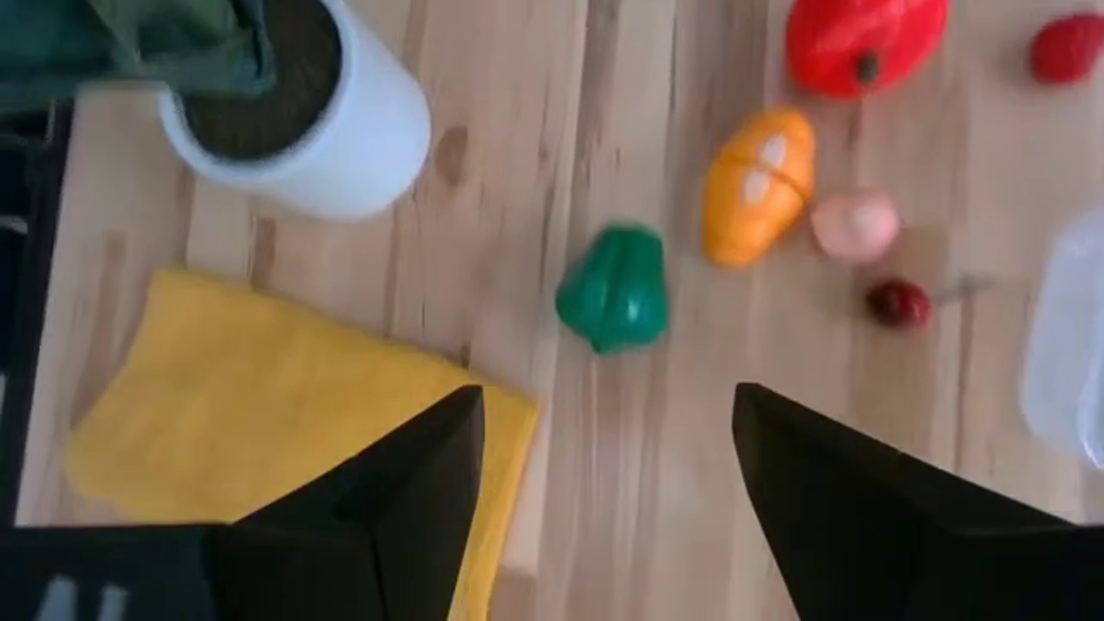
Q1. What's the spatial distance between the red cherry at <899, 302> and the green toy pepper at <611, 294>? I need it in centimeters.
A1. 12.0 centimeters

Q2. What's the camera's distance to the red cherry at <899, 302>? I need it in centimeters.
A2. 23.1 centimeters

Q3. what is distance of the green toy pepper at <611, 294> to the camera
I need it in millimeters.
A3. 229 millimeters

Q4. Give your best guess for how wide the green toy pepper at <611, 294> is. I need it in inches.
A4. 1.8 inches

